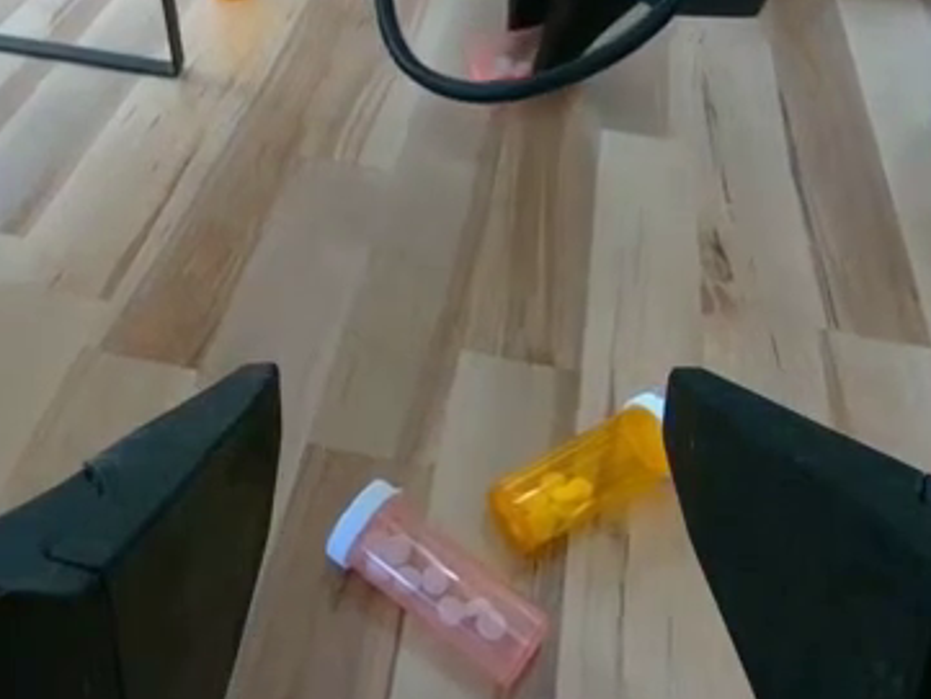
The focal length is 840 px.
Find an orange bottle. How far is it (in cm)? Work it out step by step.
Pixel: (604, 465)
Endpoints: (567, 441), (609, 509)
Size in the image = sqrt((609 - 567)^2 + (509 - 441)^2) = 80 px
Real size ≈ 2.4 cm
Distance = focal length * real size / size in the image = 840 * 2.4 / 80 = 25.2 cm
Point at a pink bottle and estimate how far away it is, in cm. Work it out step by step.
Pixel: (388, 542)
Endpoints: (345, 510), (535, 653)
Size in the image = sqrt((535 - 345)^2 + (653 - 510)^2) = 238 px
Real size ≈ 6.4 cm
Distance = focal length * real size / size in the image = 840 * 6.4 / 238 = 22.6 cm
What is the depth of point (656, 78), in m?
0.43
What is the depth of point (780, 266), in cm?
34.3
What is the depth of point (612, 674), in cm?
23.4
